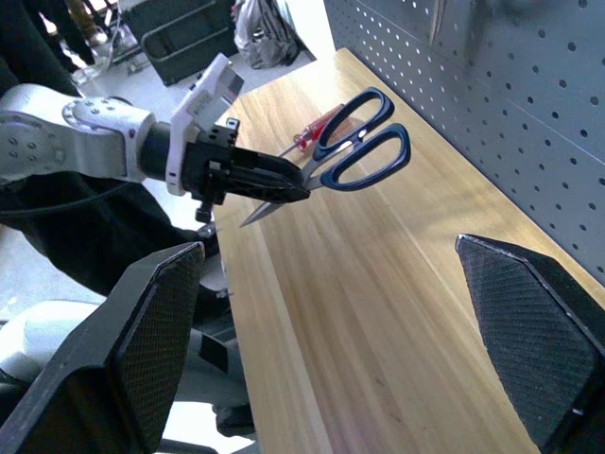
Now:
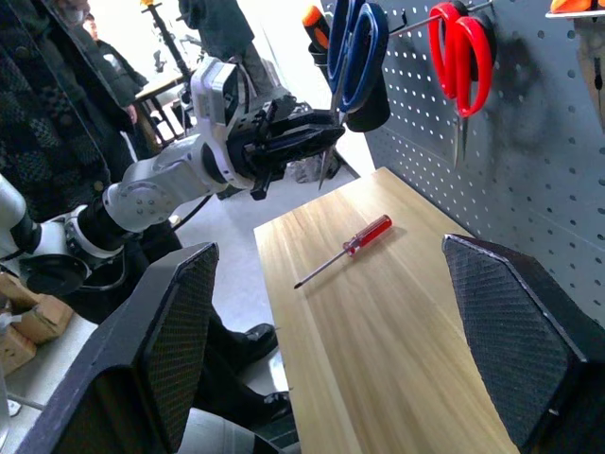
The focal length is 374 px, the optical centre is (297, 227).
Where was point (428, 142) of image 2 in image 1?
[398, 13]
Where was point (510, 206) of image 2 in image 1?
[484, 96]
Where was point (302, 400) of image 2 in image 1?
[244, 308]
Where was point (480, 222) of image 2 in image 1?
[447, 115]
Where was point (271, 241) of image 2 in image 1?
hidden
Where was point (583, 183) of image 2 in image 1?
[582, 64]
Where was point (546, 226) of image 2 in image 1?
[522, 120]
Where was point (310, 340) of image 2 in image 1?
[254, 242]
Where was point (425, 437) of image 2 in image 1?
[368, 342]
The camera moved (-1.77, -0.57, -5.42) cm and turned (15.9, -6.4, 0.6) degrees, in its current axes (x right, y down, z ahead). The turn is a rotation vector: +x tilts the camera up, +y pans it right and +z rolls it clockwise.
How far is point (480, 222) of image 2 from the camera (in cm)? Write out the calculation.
Match in image 1: (447, 115)
Lens distortion: small
With the camera's turn undone = (447, 115) rotated by (-15.9, 6.4, -0.6) degrees = (489, 217)
Disparity in x = 489 - 480 = 9 px, too small to triangulate
Depth by eye: about 45.6 cm
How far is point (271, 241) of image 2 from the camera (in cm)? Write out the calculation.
Match in image 1: hidden, so can't triangulate
Depth by eye: about 69.5 cm
